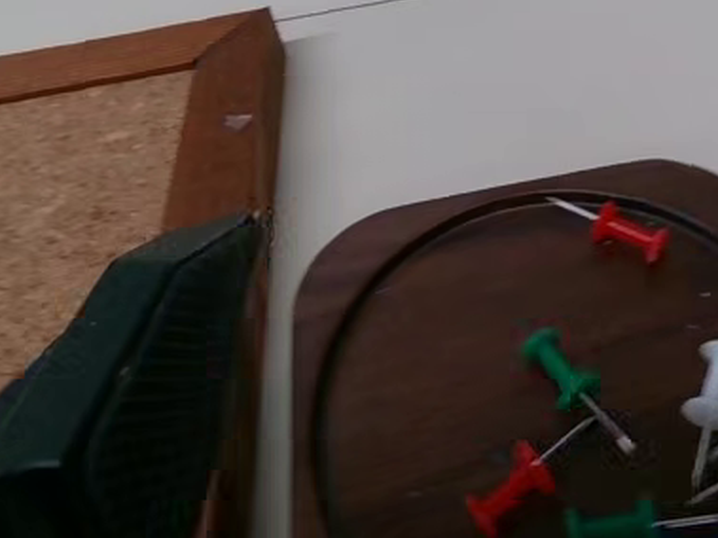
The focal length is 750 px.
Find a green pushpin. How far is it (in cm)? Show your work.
Pixel: (576, 385)
Edge pixels: (529, 337), (630, 452)
Size in pixels = sqrt((630 - 529)**2 + (452 - 337)**2) = 153 px
True size ~ 2.5 cm
Depth = focal length * true size / size in pixels = 750 * 2.5 / 153 = 12.3 cm
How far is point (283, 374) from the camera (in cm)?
13.6
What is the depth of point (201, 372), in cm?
7.8
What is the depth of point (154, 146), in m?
0.165
